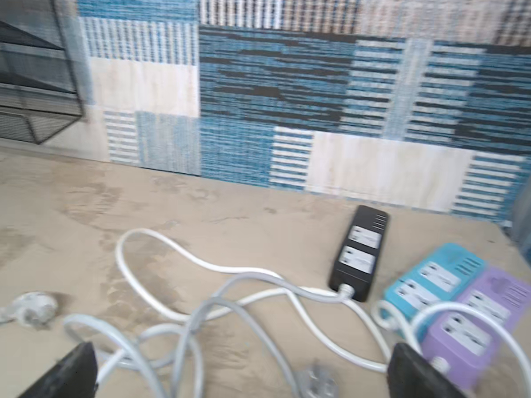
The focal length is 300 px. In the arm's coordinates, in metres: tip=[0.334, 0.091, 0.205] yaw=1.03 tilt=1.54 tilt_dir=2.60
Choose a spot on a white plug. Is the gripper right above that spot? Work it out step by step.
White plug: pixel (31, 305)
Spot straight below the gripper: below the picture
Gap right in the picture ≈ -0.214 m
Gap up in the picture ≈ 0.157 m
Picture right, in the arm's axes = (cos(yaw), sin(yaw)) = (cos(1.03), sin(1.03)) = (0.515, 0.857)
Picture up, in the arm's axes = (-sin(yaw), cos(yaw)) = (-0.857, 0.515)
Move = gap right * picture right + gap up * picture up = -0.214 * (0.515, 0.857) + 0.157 * (-0.857, 0.515) = (-0.245, -0.103) m
Target = tip + move = (0.334, 0.091) + (-0.245, -0.103) = (0.089, -0.012) m
Length of the move = sqrt((-0.245)^2 + (-0.103)^2) = 0.266 m
Lined up (within 0.02 m)? 0.266 >= 0.02, so no
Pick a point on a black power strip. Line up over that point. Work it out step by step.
Black power strip: pixel (362, 253)
Spot straight below the gripper: below the picture
Gap right in the picture ≈ 0.153 m
Gap up in the picture ≈ 0.243 m
Picture right, in the arm's axes = (cos(yaw), sin(yaw)) = (cos(1.03), sin(1.03)) = (0.515, 0.857)
Picture up, in the arm's axes = (-sin(yaw), cos(yaw)) = (-0.857, 0.515)
Move = gap right * picture right + gap up * picture up = 0.153 * (0.515, 0.857) + 0.243 * (-0.857, 0.515) = (-0.129, 0.256) m
Target = tip + move = (0.334, 0.091) + (-0.129, 0.256) = (0.205, 0.347) m
Length of the move = sqrt((-0.129)^2 + 0.256^2) = 0.287 m
Lined up to begin with (within 0.02 m)? 0.287 >= 0.02, so no
